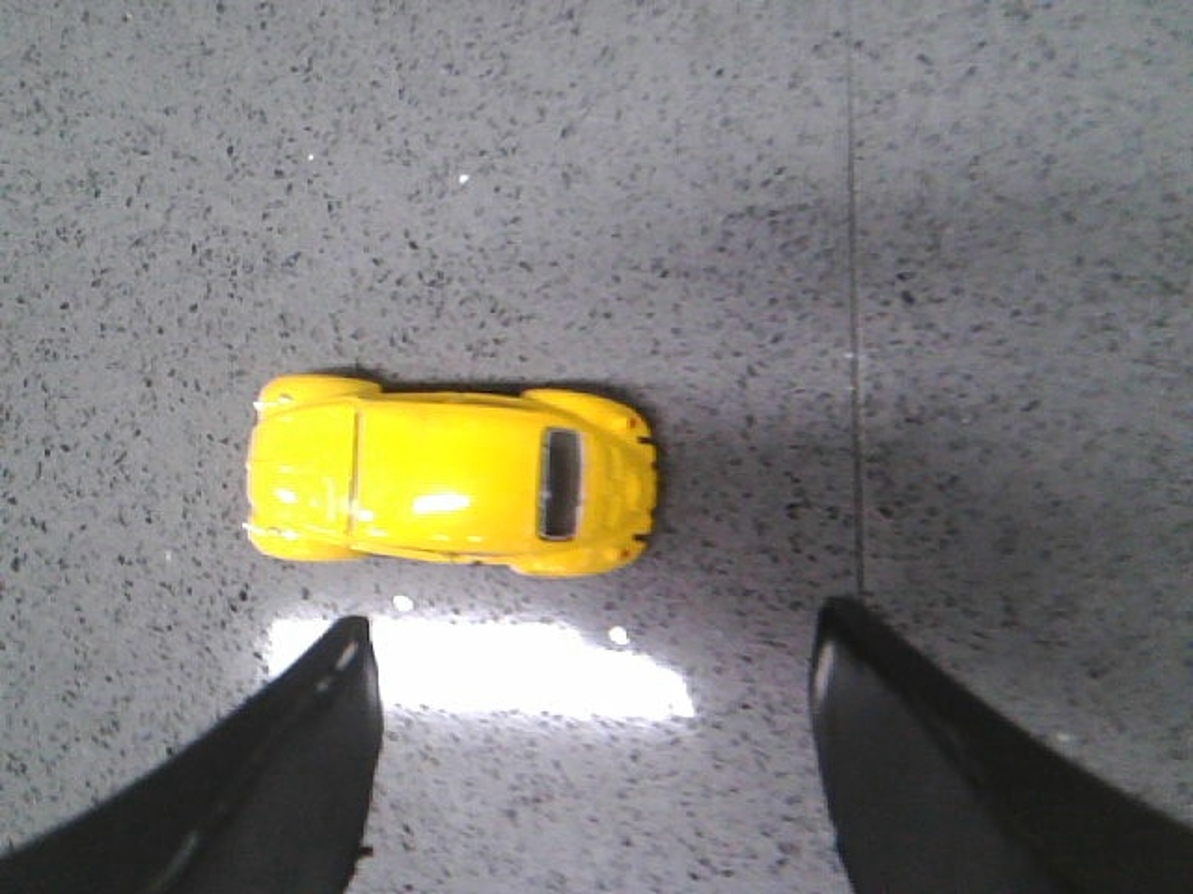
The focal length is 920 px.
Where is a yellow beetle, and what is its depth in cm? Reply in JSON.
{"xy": [532, 483], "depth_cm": 21.4}
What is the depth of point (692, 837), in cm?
23.6
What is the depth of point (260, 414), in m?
0.240
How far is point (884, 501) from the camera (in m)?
0.236
